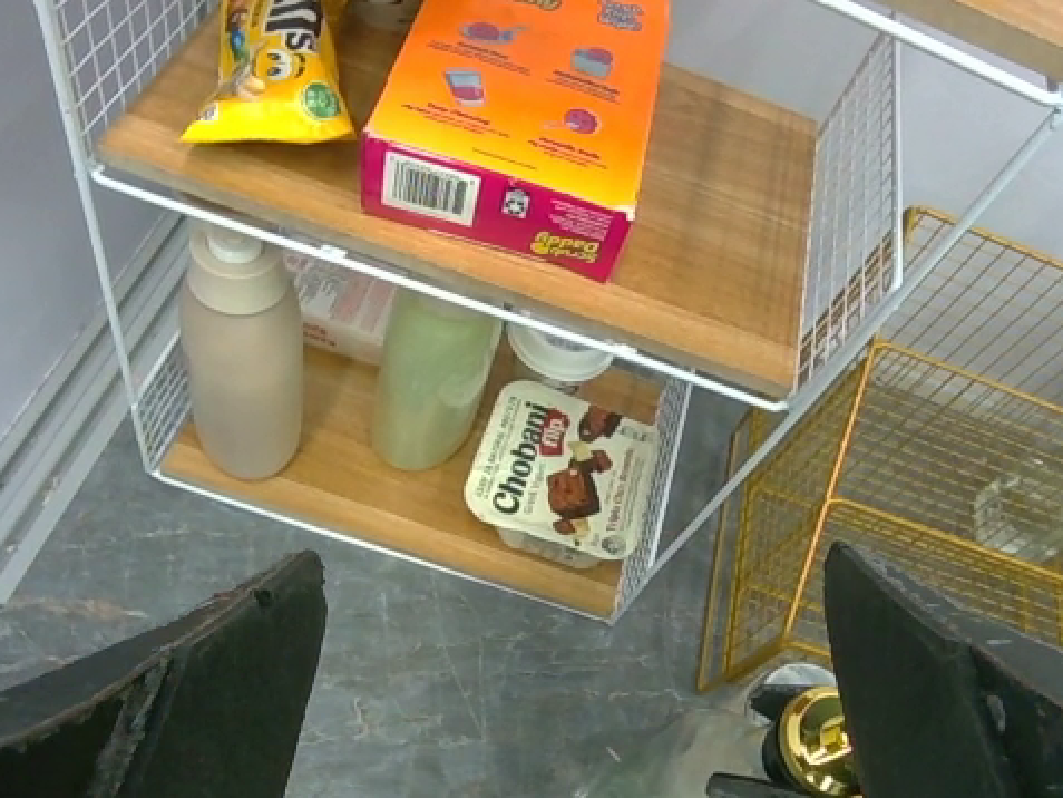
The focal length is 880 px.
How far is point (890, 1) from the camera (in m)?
0.225
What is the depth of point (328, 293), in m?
0.580
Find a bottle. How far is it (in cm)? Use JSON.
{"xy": [241, 324], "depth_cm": 42.5}
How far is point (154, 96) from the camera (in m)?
0.350
